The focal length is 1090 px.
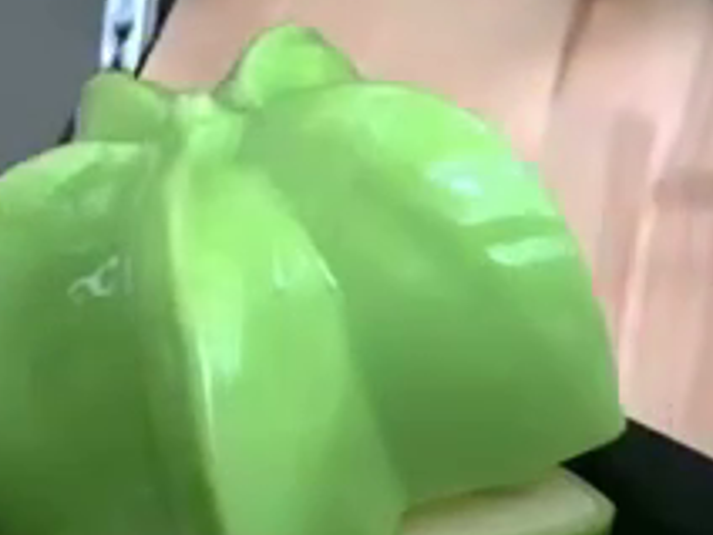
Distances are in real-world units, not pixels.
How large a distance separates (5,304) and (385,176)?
0.030 metres

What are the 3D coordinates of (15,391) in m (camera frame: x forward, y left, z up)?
(0.080, 0.026, -0.009)

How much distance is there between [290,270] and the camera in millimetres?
77

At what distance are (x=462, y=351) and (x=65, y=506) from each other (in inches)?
1.24

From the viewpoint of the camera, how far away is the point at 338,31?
52.0 centimetres

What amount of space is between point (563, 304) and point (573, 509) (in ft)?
0.051

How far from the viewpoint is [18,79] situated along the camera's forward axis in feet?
5.247

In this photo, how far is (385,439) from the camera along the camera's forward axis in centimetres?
8.1

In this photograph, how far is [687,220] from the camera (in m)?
0.463

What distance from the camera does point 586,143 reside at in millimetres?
485

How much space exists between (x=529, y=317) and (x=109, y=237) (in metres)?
0.031

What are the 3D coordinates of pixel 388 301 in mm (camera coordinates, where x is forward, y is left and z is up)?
(79, -2, -2)

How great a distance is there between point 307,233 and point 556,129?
422mm

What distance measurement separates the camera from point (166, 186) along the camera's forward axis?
0.078m

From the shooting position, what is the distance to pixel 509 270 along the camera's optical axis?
82 mm

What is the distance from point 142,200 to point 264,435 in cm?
2.0

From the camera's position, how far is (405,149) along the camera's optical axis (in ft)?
0.273

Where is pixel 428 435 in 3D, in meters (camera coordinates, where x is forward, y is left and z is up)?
(0.081, -0.005, -0.012)
